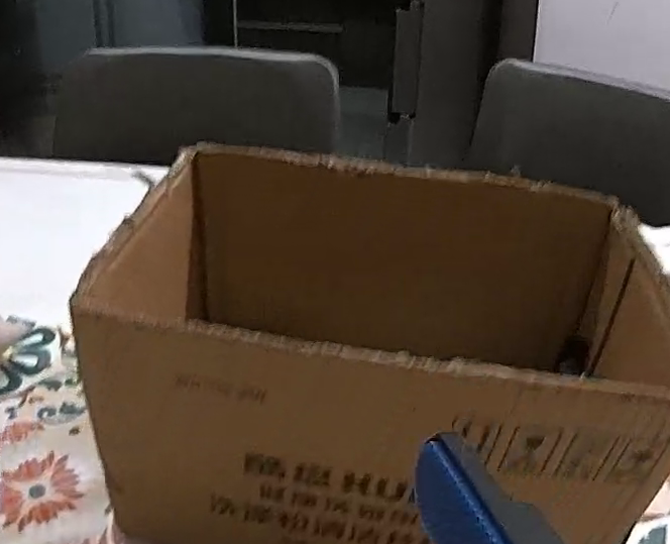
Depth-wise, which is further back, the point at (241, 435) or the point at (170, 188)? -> the point at (170, 188)
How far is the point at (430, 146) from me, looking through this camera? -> around 172.1 cm
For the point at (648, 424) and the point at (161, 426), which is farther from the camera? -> the point at (161, 426)
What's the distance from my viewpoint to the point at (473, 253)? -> around 32.5 cm
